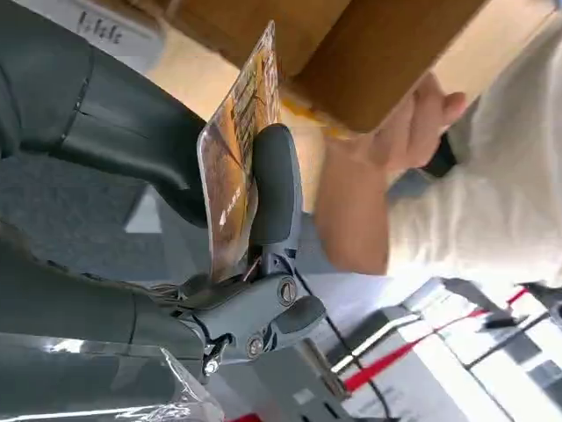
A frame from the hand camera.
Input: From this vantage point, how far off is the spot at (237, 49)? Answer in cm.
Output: 16.8 centimetres
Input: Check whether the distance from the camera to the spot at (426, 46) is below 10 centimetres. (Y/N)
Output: N
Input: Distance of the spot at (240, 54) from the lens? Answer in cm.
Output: 16.5 centimetres
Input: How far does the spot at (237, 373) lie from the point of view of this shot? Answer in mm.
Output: 1018 millimetres
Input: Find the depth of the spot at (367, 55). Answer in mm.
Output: 193 millimetres
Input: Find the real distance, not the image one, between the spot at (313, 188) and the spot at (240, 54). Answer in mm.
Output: 319 millimetres
